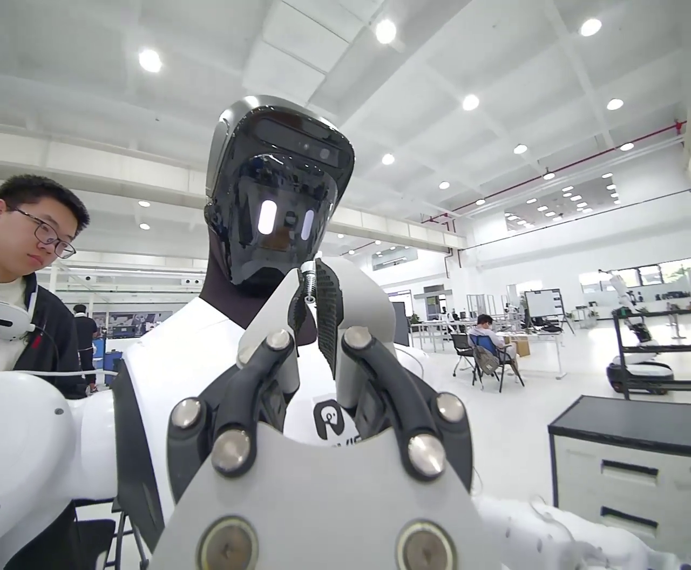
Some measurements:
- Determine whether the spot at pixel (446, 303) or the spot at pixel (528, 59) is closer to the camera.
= spot at pixel (528, 59)
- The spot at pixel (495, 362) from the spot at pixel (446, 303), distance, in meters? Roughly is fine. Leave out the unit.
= 2.9
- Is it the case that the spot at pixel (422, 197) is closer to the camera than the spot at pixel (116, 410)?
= No
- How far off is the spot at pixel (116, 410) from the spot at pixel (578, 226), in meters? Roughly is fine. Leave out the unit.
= 7.0
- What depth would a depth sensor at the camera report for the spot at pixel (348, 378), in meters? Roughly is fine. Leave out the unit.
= 0.1
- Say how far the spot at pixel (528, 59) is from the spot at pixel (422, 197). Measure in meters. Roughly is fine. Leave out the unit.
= 2.9
